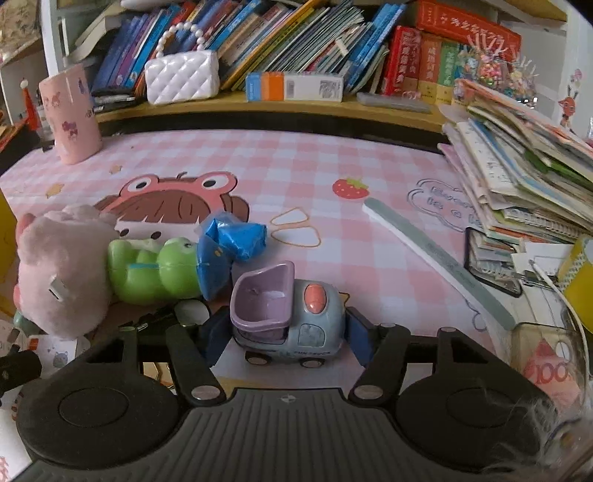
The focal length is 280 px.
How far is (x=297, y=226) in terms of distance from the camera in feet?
0.760

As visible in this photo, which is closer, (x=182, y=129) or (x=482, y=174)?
(x=482, y=174)

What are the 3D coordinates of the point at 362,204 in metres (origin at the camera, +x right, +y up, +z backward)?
(0.072, 0.040, -0.256)

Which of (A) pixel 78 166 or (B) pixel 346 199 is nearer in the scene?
(B) pixel 346 199

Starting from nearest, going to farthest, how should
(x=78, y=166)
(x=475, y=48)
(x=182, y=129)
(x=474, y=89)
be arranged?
(x=474, y=89)
(x=475, y=48)
(x=78, y=166)
(x=182, y=129)

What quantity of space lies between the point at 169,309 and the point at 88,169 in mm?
318

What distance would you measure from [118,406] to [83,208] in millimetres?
169

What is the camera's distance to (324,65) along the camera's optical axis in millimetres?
377

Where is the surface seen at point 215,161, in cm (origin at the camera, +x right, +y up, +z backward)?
(-8.7, 10.3, -31.8)

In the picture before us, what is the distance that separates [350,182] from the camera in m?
0.282

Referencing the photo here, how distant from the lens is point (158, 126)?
0.425m

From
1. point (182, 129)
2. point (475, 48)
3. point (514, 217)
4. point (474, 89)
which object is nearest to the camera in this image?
point (514, 217)

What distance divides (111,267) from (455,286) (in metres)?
0.236

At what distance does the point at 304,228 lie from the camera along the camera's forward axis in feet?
0.753

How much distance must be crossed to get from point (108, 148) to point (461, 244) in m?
0.516

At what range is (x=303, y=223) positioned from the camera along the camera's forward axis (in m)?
0.235

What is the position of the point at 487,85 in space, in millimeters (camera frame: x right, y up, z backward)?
(304, 243, -283)

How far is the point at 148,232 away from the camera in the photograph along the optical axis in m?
0.226

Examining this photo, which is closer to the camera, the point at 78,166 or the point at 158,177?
the point at 158,177

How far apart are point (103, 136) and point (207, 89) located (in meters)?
0.253

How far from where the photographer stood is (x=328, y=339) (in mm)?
114

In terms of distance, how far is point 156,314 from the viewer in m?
0.163

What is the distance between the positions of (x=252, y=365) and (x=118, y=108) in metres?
0.530
